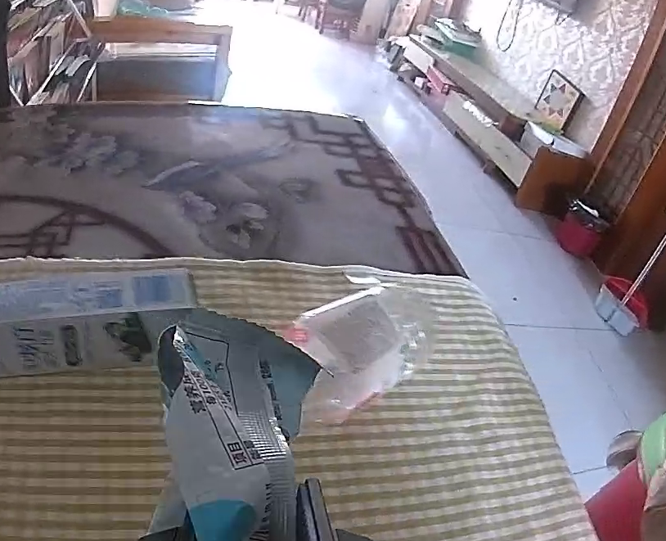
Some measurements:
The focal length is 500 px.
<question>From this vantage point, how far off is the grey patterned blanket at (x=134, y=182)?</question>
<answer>17.7 in</answer>
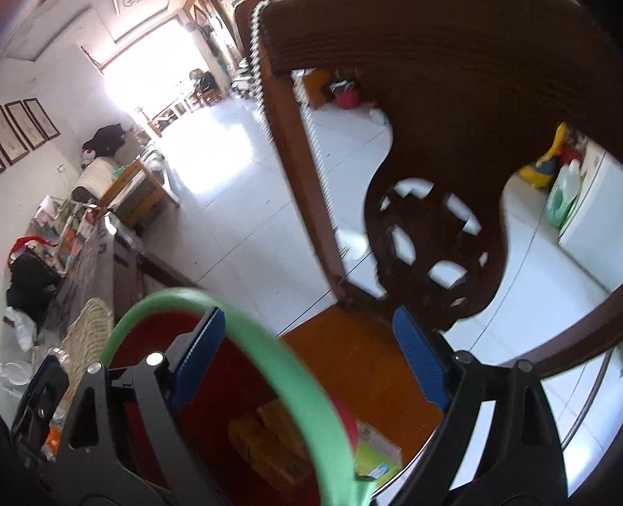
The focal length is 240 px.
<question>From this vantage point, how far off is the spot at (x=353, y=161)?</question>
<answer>55.1 in</answer>
